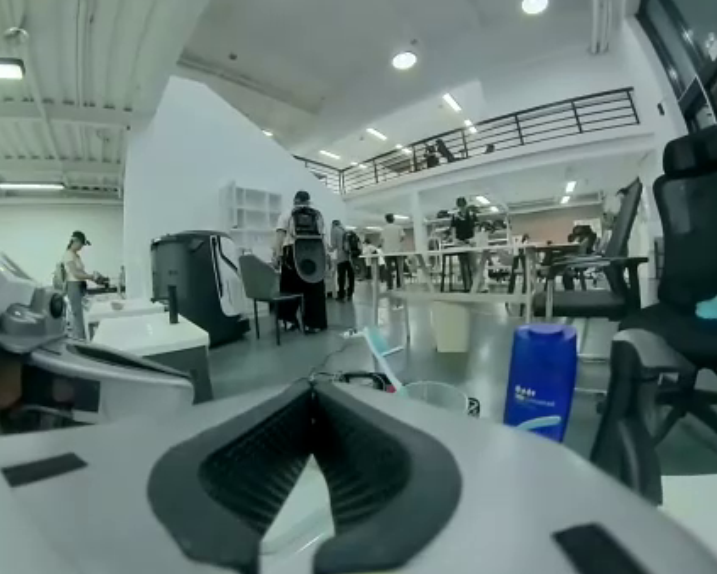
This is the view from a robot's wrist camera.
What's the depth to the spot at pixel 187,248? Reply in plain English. The range from the camera to the spot at pixel 187,248 is 178.2 cm.
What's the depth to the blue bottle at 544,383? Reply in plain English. The range from the camera to the blue bottle at 544,383 is 17.7 cm.
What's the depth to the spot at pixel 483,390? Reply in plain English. The range from the camera to the spot at pixel 483,390 is 127.9 cm.
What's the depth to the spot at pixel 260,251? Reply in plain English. The range from the camera to the spot at pixel 260,251 is 339.6 cm.
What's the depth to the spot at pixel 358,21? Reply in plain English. The range from the camera to the spot at pixel 358,21 is 323.6 cm.
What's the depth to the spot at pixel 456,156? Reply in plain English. The range from the camera to the spot at pixel 456,156 is 523.9 cm.
